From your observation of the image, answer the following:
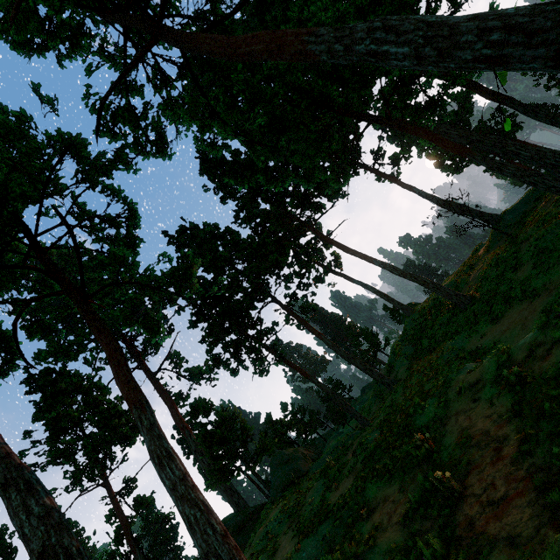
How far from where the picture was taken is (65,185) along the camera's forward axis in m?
12.7

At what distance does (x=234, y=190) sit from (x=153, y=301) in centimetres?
2240

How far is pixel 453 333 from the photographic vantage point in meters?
20.3

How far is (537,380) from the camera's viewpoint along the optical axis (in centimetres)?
786

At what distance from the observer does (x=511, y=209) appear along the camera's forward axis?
80.1 ft

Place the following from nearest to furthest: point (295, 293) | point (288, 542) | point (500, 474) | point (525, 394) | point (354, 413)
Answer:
point (500, 474)
point (525, 394)
point (288, 542)
point (354, 413)
point (295, 293)

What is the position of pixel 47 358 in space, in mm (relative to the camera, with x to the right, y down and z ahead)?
(-30491, 10279, 36750)

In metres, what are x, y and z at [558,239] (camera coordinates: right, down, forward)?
(14.39, -2.10, 14.45)

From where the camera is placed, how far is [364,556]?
839 centimetres

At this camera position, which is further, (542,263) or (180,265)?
(542,263)

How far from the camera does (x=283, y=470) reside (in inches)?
1027

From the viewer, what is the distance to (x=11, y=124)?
1032cm

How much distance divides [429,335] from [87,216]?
26234 mm

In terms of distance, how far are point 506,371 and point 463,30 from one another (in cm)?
937

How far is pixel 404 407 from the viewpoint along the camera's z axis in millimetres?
16359

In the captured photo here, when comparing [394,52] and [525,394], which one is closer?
[394,52]

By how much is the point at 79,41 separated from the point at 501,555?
80.1 feet

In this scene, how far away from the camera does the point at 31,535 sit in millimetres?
7773

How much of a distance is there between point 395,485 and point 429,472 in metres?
2.08

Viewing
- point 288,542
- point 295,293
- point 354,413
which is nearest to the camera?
point 288,542

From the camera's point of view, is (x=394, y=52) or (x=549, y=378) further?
(x=549, y=378)

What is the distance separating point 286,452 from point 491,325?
21.5 metres

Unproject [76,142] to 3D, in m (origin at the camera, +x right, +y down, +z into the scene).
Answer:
(-8.30, -5.63, 11.43)
